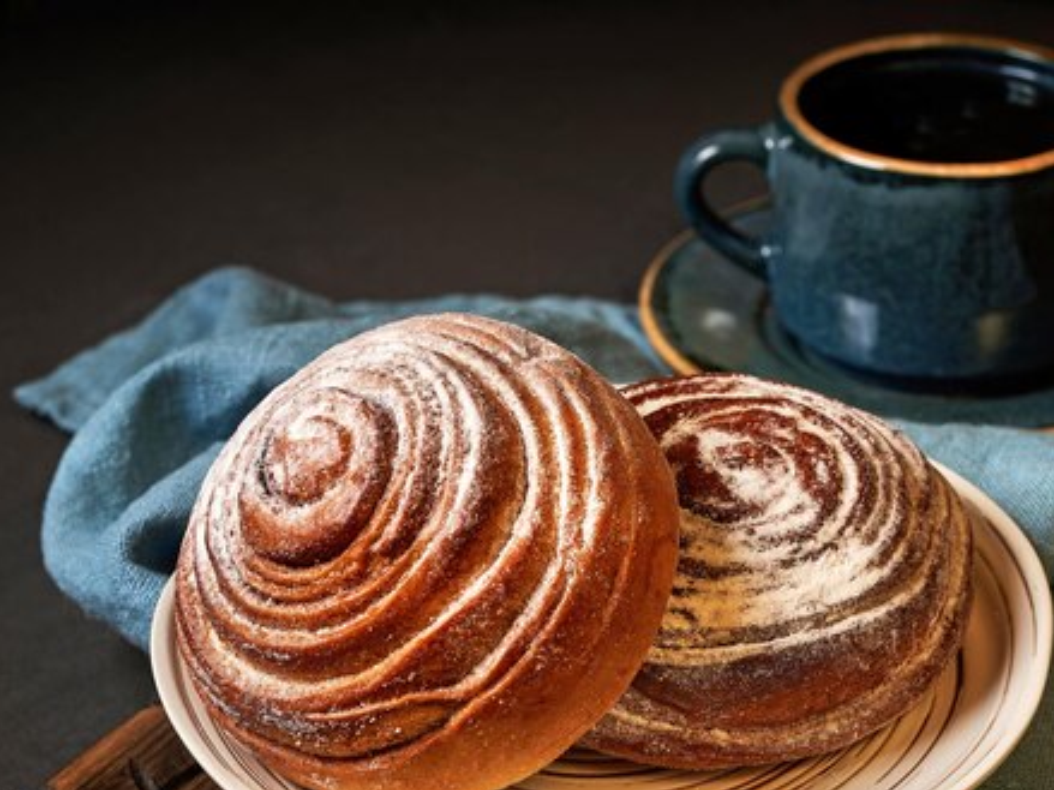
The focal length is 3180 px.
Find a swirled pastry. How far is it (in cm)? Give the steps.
Location: (426, 565)
Endpoints: (229, 733), (618, 397)
Span in the image = sqrt((618 - 229)^2 + (733 - 397)^2) = 514 px
True span: about 10.3 cm
Depth = focal length * true span / span in the image = 3180 * 10.3 / 514 = 63.7 cm
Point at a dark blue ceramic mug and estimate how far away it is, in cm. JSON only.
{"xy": [930, 207], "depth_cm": 79.6}
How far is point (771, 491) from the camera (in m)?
0.673
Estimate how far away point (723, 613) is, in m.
0.659
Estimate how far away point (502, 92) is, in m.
1.094
